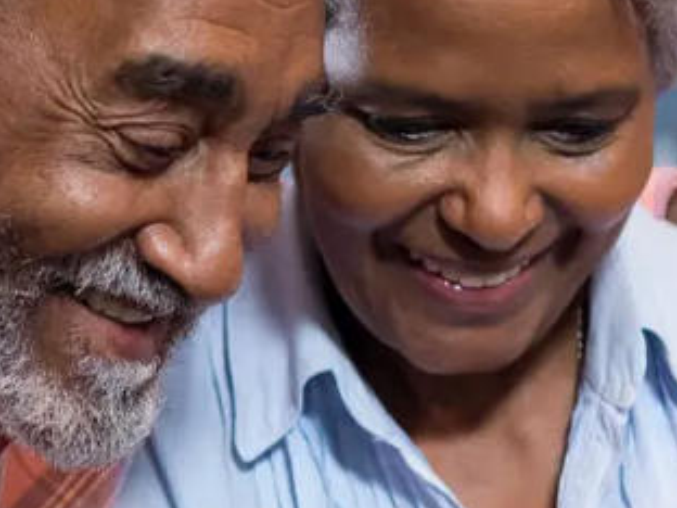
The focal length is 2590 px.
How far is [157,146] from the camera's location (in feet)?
4.54

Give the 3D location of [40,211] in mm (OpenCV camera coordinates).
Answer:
(-159, -23, 1392)

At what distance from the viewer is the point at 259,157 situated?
57.6 inches

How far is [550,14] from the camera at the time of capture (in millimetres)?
1533

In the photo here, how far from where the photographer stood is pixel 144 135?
138 cm

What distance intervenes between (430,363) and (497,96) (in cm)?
20

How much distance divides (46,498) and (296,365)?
193 mm

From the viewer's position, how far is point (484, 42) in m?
1.52

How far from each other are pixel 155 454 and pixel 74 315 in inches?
7.8

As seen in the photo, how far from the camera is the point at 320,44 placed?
1.45 metres

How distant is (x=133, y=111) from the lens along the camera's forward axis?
1385 mm

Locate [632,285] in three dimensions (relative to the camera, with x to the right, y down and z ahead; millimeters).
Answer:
(196, 21, 1717)

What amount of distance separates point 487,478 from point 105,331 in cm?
37

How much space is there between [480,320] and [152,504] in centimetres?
23

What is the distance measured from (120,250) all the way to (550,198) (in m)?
0.30

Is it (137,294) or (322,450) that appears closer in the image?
(137,294)

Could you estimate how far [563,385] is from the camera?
1.74 m

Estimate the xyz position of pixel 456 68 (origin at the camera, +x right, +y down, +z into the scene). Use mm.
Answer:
(70, -110, 1528)

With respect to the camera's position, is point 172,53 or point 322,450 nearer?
point 172,53

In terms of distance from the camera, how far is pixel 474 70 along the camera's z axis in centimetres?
153
